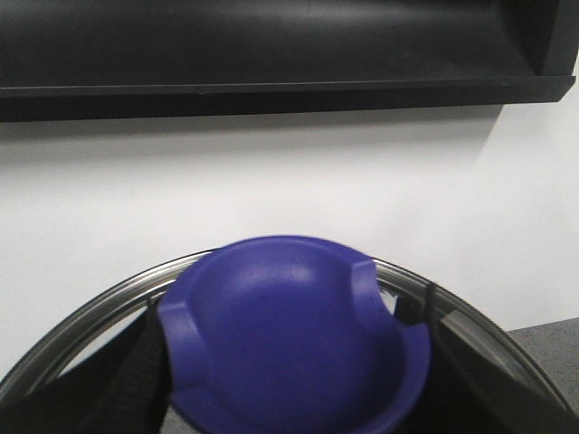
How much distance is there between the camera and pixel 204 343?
97 millimetres

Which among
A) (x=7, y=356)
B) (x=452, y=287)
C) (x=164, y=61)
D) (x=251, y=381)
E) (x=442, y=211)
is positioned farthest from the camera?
(x=452, y=287)

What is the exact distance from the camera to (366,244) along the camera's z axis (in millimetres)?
465

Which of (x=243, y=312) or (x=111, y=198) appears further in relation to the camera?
(x=111, y=198)

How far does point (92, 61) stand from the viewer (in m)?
0.302

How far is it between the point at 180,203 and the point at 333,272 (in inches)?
11.87

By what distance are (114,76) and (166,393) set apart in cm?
25.7

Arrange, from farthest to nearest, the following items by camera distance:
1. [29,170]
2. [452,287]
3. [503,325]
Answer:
[503,325], [452,287], [29,170]

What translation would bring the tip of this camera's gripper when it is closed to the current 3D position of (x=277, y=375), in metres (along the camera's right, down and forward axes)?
(-0.003, 0.009, -0.011)

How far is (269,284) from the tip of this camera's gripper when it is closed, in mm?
12

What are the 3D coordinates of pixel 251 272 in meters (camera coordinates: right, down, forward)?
(-0.011, 0.020, 0.122)

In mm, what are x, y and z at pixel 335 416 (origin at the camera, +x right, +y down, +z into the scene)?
(10, 46, 96)

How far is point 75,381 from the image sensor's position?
73 millimetres

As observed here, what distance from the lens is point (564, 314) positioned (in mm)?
582

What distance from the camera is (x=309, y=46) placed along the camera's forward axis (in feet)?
1.165

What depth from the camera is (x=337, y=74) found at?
0.355 meters

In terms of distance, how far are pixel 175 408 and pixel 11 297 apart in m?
0.374

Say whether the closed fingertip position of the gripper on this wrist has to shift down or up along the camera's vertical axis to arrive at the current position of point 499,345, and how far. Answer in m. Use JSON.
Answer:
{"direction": "down", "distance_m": 0.021}

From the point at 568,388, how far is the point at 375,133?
0.336 metres

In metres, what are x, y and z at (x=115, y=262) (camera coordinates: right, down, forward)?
(-0.156, 0.057, 0.401)

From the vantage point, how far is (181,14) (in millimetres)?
330

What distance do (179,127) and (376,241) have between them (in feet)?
0.752

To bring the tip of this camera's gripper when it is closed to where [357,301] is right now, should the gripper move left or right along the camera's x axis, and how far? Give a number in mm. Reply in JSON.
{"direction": "right", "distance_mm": 18}

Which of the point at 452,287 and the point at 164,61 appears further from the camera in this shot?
the point at 452,287

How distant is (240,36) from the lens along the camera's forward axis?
0.339 metres

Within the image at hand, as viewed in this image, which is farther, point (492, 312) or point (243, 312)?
point (492, 312)

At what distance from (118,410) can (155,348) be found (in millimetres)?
15
